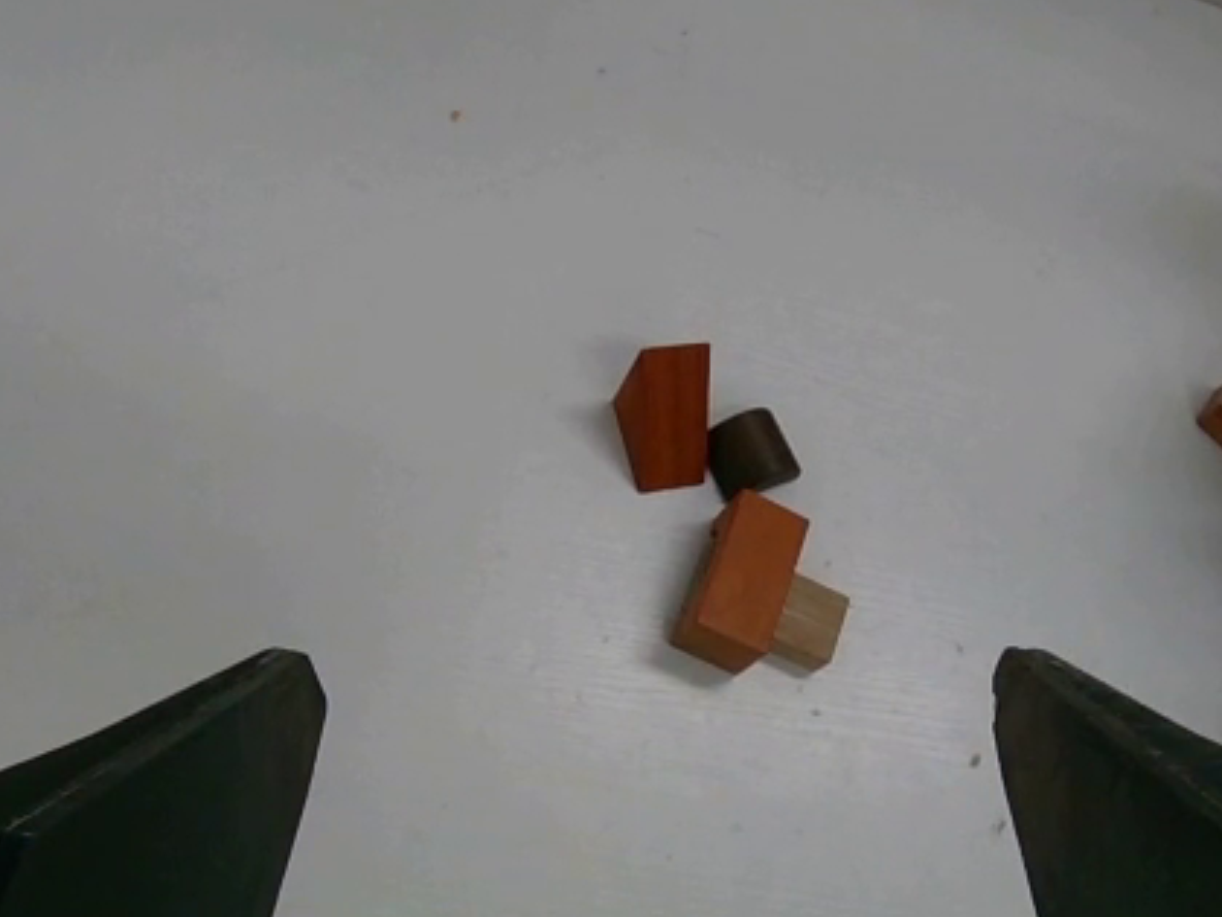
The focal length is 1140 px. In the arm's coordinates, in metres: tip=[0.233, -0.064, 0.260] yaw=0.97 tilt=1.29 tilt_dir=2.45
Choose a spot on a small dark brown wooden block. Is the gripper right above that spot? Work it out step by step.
Small dark brown wooden block: pixel (664, 397)
Going straight down, the gripper lands at: (448, 874)
Offset right in the image ~ 0.064 m
Offset up in the image ~ 0.171 m
Image right, in the arm's axes = (cos(yaw), sin(yaw)) = (cos(0.97), sin(0.97)) = (0.565, 0.825)
Image up, in the arm's axes = (-sin(yaw), cos(yaw)) = (-0.825, 0.565)
Move = offset right * image right + offset up * image up = 0.064 * (0.565, 0.825) + 0.171 * (-0.825, 0.565) = (-0.105, 0.149) m
Goal = tip + move = (0.233, -0.064) + (-0.105, 0.149) = (0.128, 0.085) m
Distance to move = sqrt((-0.105)**2 + 0.149**2) = 0.182 m
Lined up (within 0.02 m)? 0.182 >= 0.02, so no
